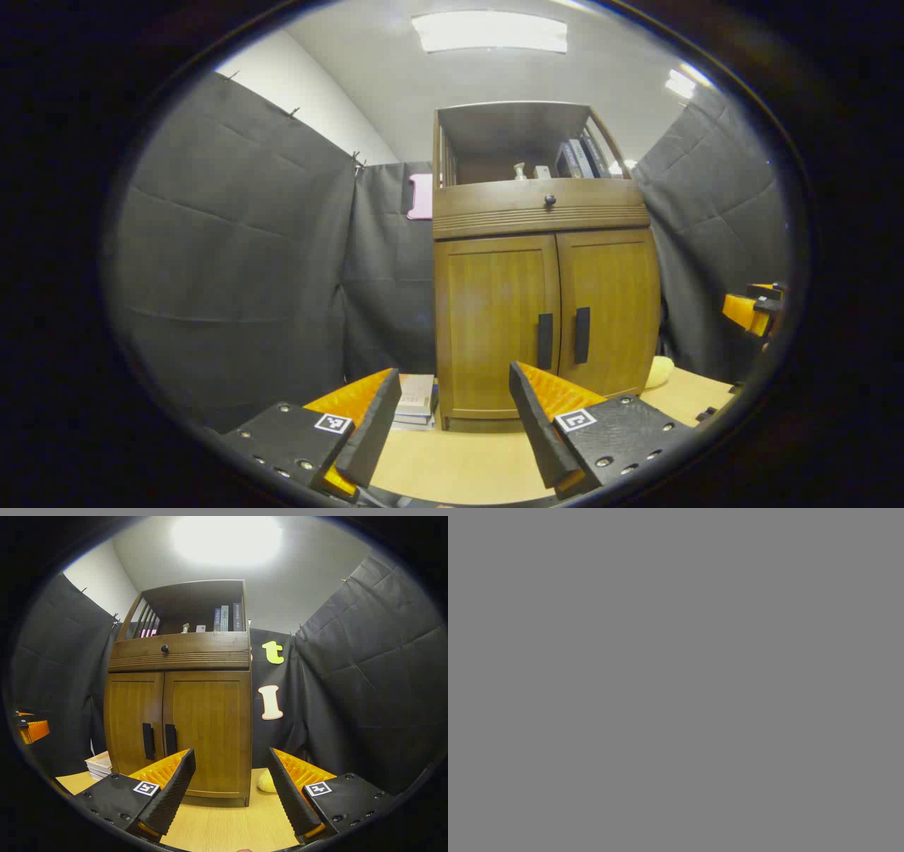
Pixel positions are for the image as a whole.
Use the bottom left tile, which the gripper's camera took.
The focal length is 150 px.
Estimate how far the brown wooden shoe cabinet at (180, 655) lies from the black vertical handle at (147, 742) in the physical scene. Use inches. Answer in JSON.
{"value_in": 13.1}
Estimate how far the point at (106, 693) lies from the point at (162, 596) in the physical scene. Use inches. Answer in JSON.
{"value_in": 26.5}
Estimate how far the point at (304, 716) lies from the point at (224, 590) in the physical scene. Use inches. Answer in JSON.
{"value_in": 45.0}
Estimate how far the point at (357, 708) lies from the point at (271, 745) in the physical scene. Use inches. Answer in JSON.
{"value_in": 30.4}
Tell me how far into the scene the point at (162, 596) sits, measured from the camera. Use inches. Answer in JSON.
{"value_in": 27.3}
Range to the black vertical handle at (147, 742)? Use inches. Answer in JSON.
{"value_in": 15.7}
